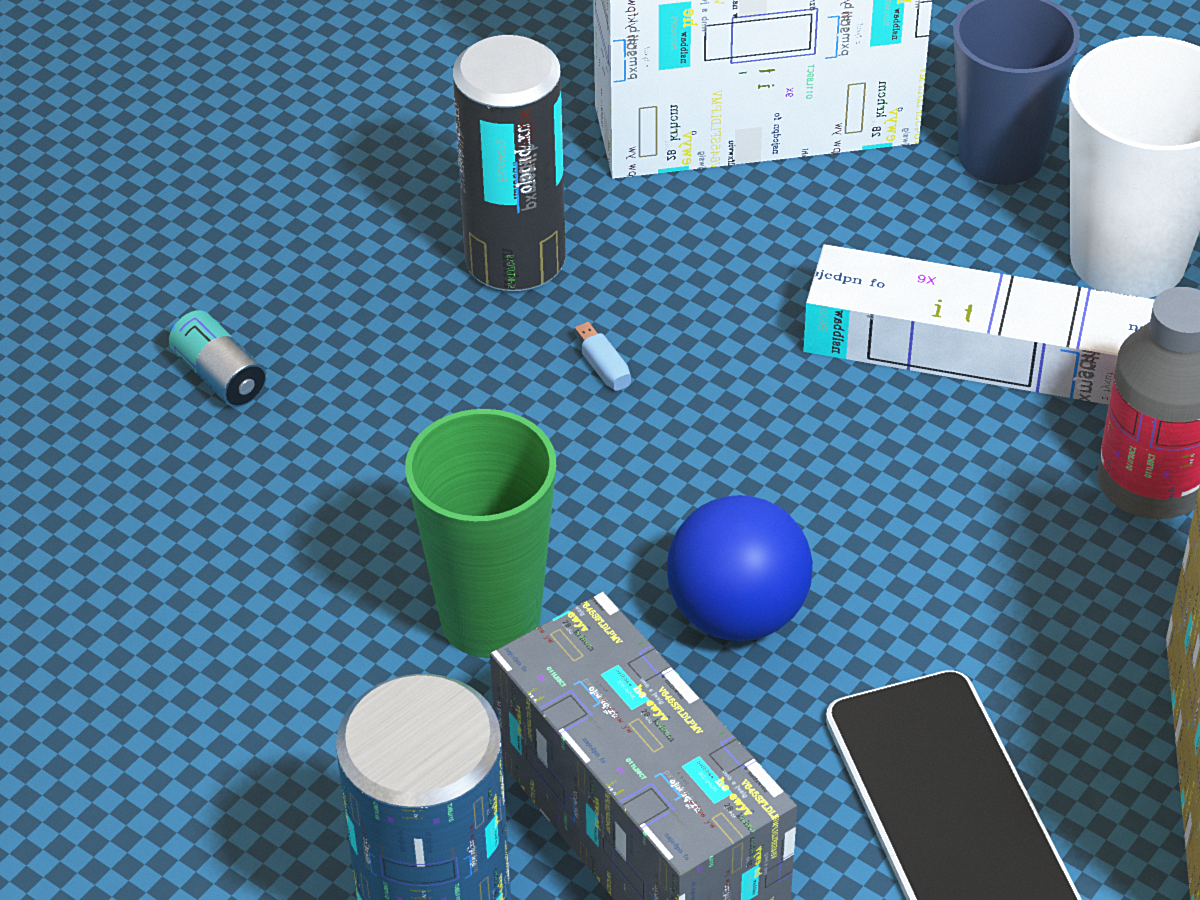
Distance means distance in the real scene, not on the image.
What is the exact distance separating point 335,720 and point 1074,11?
637 millimetres

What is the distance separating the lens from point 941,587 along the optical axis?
1340 mm

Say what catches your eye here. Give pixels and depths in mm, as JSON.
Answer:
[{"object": "battery", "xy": [217, 358], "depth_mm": 1413}, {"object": "cup", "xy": [1010, 84], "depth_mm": 1465}]

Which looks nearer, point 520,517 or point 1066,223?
point 520,517

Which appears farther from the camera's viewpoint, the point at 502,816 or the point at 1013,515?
the point at 1013,515

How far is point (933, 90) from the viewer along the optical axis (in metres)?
1.58

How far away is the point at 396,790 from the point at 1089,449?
17.64 inches

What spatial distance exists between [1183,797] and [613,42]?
491mm

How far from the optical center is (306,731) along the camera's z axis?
50.71 inches

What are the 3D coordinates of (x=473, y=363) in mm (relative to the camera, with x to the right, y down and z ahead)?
(-64, -44, 1443)

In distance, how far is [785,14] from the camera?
4.819ft

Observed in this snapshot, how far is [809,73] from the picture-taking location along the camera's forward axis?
1.50 meters

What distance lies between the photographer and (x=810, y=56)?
1.49m

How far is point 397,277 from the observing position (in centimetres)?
148.6

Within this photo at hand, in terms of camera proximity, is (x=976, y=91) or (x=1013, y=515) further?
(x=976, y=91)

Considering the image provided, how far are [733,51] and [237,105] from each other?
11.39 inches

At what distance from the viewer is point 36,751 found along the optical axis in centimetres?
128.2

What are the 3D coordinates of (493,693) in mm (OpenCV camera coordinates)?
(-47, 106, 1239)
